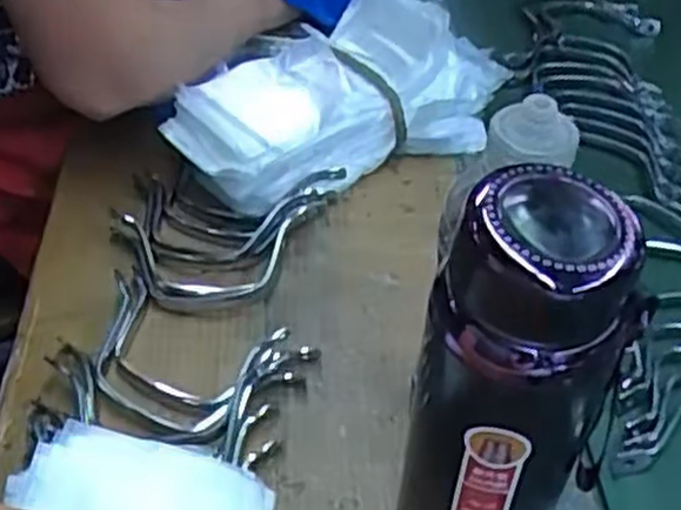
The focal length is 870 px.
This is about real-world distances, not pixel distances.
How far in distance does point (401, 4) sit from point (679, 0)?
41.9 cm

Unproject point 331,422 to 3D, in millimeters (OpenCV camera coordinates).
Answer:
(-6, 102, 532)

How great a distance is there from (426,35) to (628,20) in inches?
12.91

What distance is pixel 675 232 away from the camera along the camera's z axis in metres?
0.671

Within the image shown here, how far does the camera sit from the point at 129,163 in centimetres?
66.9

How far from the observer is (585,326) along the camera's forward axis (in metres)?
0.316

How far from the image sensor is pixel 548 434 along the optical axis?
1.180 ft

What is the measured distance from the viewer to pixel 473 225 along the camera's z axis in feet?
1.075

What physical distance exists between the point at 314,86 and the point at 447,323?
13.32 inches

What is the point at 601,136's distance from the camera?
2.376ft

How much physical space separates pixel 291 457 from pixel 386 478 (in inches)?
2.24

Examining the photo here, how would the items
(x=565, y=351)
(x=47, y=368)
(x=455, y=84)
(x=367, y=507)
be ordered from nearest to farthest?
(x=565, y=351) < (x=367, y=507) < (x=47, y=368) < (x=455, y=84)

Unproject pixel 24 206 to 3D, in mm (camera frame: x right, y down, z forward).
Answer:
(-258, -40, 703)

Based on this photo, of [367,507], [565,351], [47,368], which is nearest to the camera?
[565,351]

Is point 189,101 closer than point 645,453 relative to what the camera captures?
No

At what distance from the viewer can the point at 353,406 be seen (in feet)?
1.769

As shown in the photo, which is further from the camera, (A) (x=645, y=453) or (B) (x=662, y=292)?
(B) (x=662, y=292)

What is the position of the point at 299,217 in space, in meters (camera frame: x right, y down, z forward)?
(-0.030, -0.027, 0.629)

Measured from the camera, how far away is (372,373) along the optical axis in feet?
1.814

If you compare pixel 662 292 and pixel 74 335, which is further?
pixel 662 292

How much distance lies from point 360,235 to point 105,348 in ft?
0.683

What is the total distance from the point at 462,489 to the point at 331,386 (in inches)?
6.89

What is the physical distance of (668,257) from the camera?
24.96 inches
